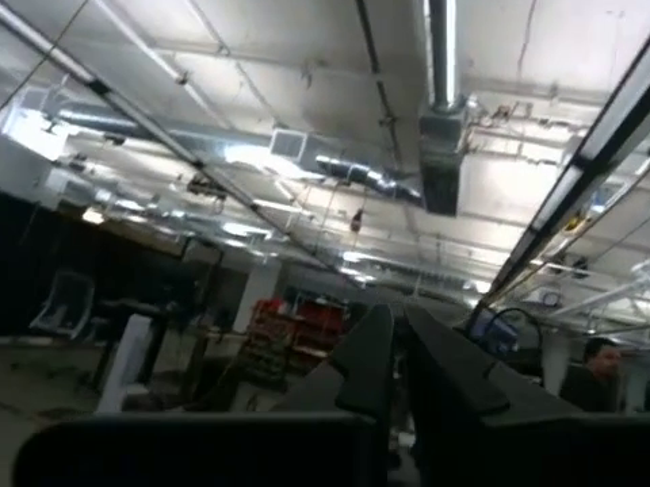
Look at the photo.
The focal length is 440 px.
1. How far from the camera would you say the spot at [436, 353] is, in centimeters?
7.5
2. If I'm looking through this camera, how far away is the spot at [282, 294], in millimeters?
4878
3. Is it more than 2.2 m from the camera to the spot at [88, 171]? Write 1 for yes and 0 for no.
1
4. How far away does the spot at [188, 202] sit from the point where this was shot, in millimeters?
5224
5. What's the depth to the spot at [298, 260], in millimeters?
5153
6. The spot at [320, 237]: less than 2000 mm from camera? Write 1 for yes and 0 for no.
0
